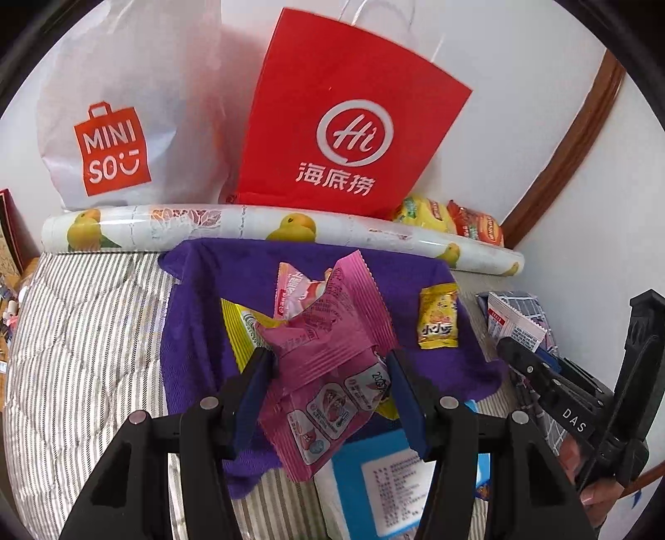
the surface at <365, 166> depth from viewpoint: 27.5 centimeters
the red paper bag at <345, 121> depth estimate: 22.2 centimeters
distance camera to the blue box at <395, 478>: 13.9 centimeters
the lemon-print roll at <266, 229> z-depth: 25.5 centimeters
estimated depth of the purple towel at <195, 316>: 18.9 centimeters
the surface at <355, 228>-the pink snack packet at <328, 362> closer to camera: the pink snack packet at <328, 362>
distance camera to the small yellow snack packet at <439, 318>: 28.5 centimeters
